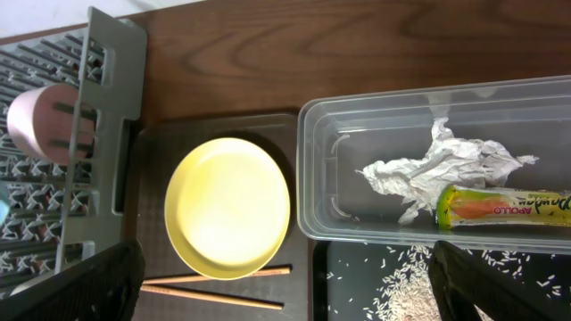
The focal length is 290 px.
<question>How far do I need to slide sideways to line up with the crumpled tissue? Roughly is fine. Reply in plain English.</question>
<answer>Relative to the jaws, the side-to-side position of the crumpled tissue is 0.15 meters right.</answer>
<question>How far are the pincers' tips from the green-and-orange wrapper? Roughly is fine. Reply in plain English.</question>
<answer>The straight-line distance between the gripper tips and the green-and-orange wrapper is 0.28 meters.</answer>
<question>would 0.4 meters of forward travel leave the gripper short of the crumpled tissue</question>
<answer>no</answer>
